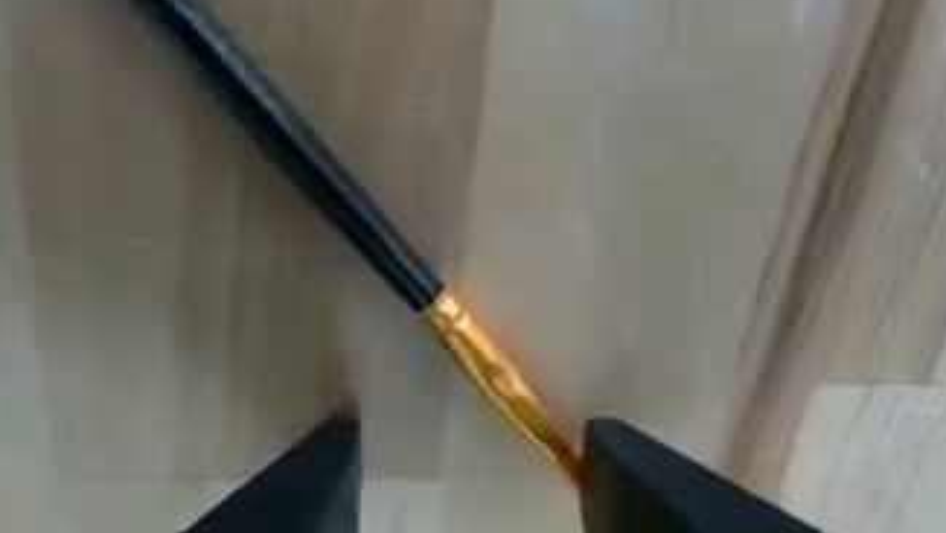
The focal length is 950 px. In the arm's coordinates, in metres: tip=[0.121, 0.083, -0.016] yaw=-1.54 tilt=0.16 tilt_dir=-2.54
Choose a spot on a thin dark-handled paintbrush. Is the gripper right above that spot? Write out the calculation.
Thin dark-handled paintbrush: at (208, 36)
Where the gripper would land: (494, 467)
Offset right in the image ≈ -0.027 m
Offset up in the image ≈ 0.050 m
Image right, in the arm's axes = (cos(yaw), sin(yaw)) = (cos(-1.54), sin(-1.54)) = (0.031, -1.000)
Image up, in the arm's axes = (-sin(yaw), cos(yaw)) = (1.000, 0.031)
Move = offset right * image right + offset up * image up = -0.027 * (0.031, -1.000) + 0.050 * (1.000, 0.031) = (0.049, 0.029) m
Target = tip + move = (0.121, 0.083) + (0.049, 0.029) = (0.170, 0.112) m
Distance to move = sqrt(0.049^2 + 0.029^2) = 0.057 m
Lined up (within 0.02 m)? 0.057 >= 0.02, so no
